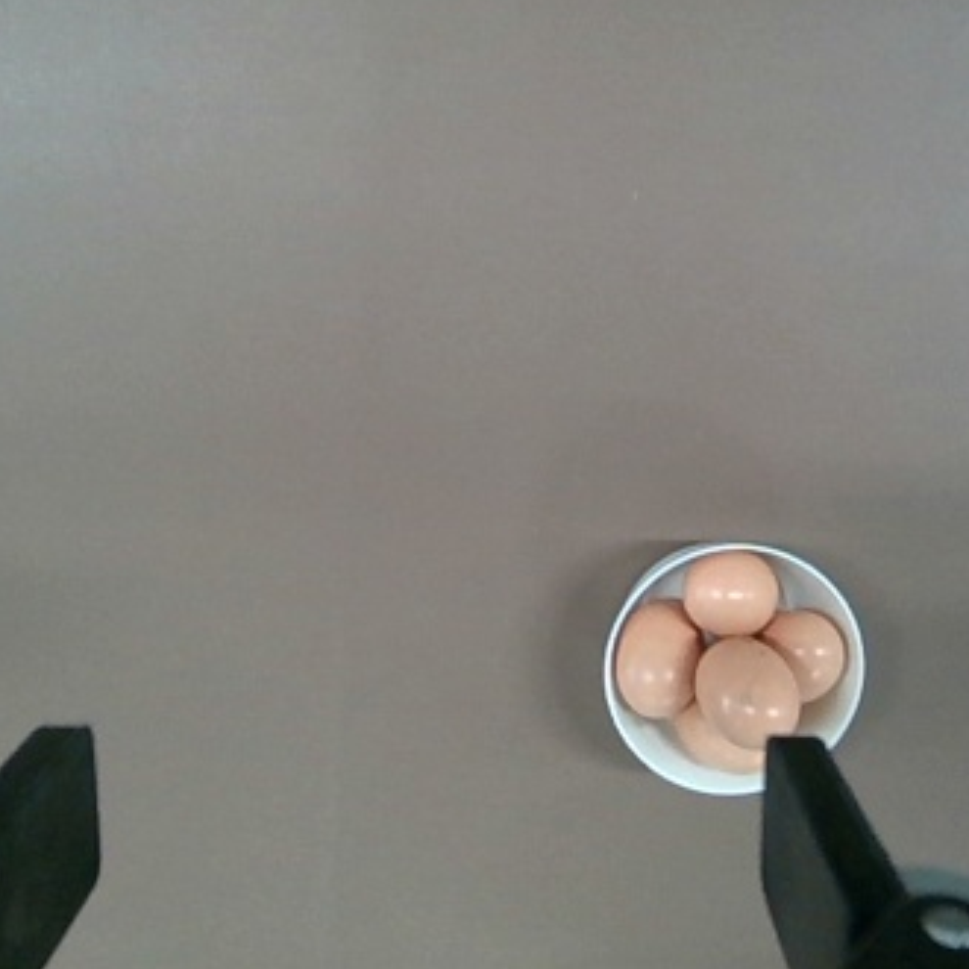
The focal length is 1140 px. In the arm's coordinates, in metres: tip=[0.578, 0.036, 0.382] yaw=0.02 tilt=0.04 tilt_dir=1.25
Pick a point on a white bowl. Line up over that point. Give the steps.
White bowl: pixel (806, 588)
Spot straight below the gripper: (474, 409)
Gap right in the picture ≈ 0.154 m
Gap up in the picture ≈ -0.085 m
Picture right, in the arm's axes = (cos(yaw), sin(yaw)) = (cos(0.02), sin(0.02)) = (1.000, 0.020)
Picture up, in the arm's axes = (-sin(yaw), cos(yaw)) = (-0.020, 1.000)
Move = gap right × picture right + gap up × picture up = 0.154 × (1.000, 0.020) + (-0.085) × (-0.020, 1.000) = (0.156, -0.082) m
New position = tip + move = (0.578, 0.036) + (0.156, -0.082) = (0.734, -0.046) m
Distance to move = √(0.156² + (-0.082)²) = 0.176 m
Lined up to begin with (within 0.02 m)? 0.176 ≥ 0.02, so no
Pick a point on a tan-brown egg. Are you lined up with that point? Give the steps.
Tan-brown egg: pixel (747, 685)
Spot straight below the gripper: (474, 409)
Gap right in the picture ≈ 0.117 m
Gap up in the picture ≈ -0.113 m
Picture right, in the arm's axes = (cos(yaw), sin(yaw)) = (cos(0.02), sin(0.02)) = (1.000, 0.020)
Picture up, in the arm's axes = (-sin(yaw), cos(yaw)) = (-0.020, 1.000)
Move = gap right × picture right + gap up × picture up = 0.117 × (1.000, 0.020) + (-0.113) × (-0.020, 1.000) = (0.119, -0.111) m
New position = tip + move = (0.578, 0.036) + (0.119, -0.111) = (0.697, -0.075) m
Distance to move = √(0.119² + (-0.111)²) = 0.163 m
Lined up (within 0.02 m)? 0.163 ≥ 0.02, so no
